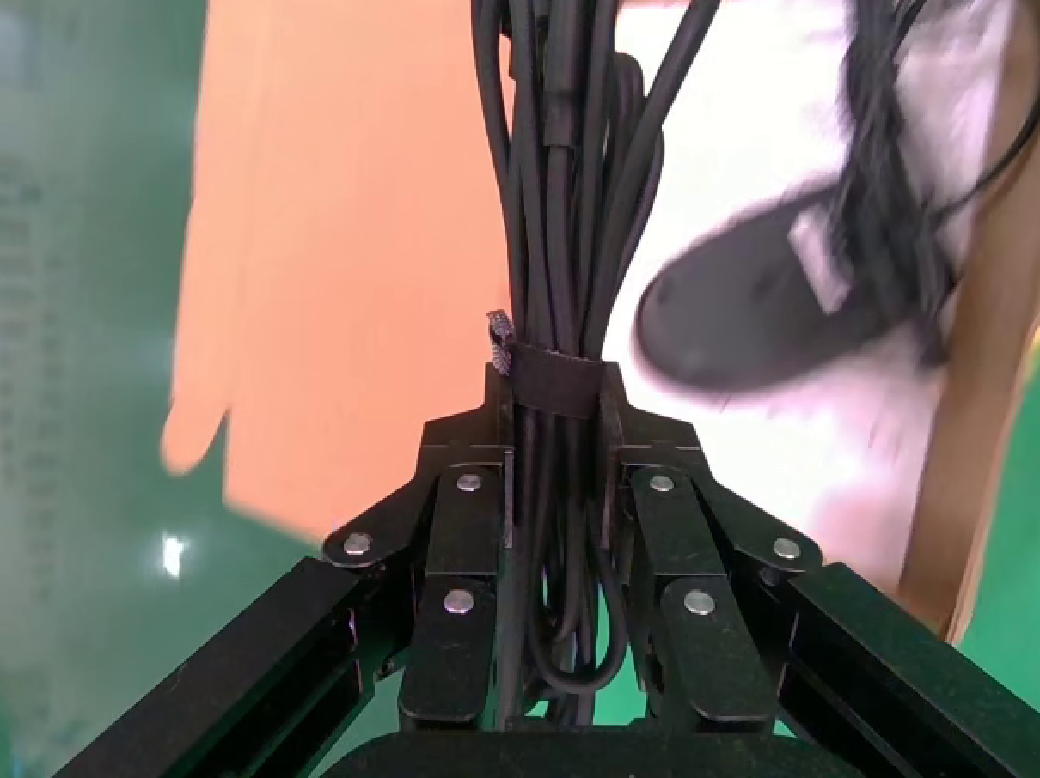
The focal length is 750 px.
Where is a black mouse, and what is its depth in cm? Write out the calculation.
Location: (755, 309)
Endpoints: (649, 361), (838, 263)
Span in pixels = sqrt((838 - 649)^2 + (361 - 263)^2) = 213 px
True span ≈ 7.6 cm
Depth = focal length * true span / span in pixels = 750 * 7.6 / 213 = 26.8 cm
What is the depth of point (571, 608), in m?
0.15
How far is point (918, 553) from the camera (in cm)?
24.0
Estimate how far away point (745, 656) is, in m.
0.09
